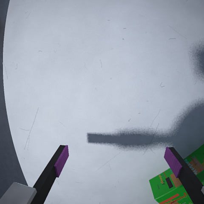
How far would I have to move to get from the box at 202,166 to the point at 174,21 in a straight line in centimeters? Leave out the unit. -> 15.7
What is the true 3D distance from the point at 178,79 to the point at 132,53 in centimeters? Leave out the unit. -> 5.3
What is the depth value of the box at 202,166 in centimeters? Leave out the unit. -> 11.0
In this picture, how far from the camera is the point at 132,53 in centimeters? Leave out the unit. -> 11.7
Report the depth value at the point at 171,99. (in centimeters) Leave out the unit. -> 12.5
If I'm looking through this camera, how far away is the point at 178,79 in centimeters? Leave out the unit. -> 12.0
how far is it the point at 153,61 to the point at 171,99
(in centimeters) Leave out the unit. -> 4.3
